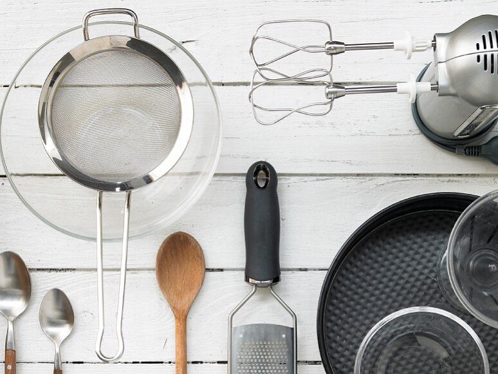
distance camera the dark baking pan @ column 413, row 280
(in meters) 0.818 meters
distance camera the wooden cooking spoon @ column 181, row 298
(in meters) 0.832 meters
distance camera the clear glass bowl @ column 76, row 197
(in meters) 0.801 meters
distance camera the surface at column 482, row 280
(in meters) 0.783 meters
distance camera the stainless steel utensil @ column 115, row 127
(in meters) 0.783 meters
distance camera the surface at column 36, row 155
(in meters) 0.797 meters
